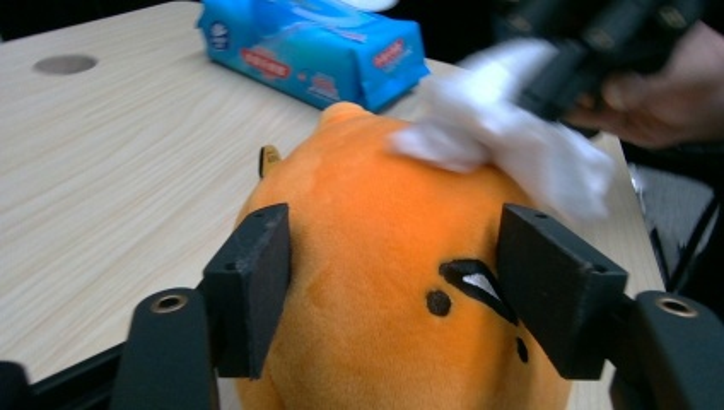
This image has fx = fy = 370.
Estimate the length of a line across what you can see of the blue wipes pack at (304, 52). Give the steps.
Physical size ~ 21.6 cm
Endpoints: (207, 46), (424, 60)
Apparent size = sqrt((424 - 207)**2 + (60 - 46)**2) = 217 px
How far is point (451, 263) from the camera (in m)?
0.09
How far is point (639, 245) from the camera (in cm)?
25.1
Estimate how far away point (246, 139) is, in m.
0.29
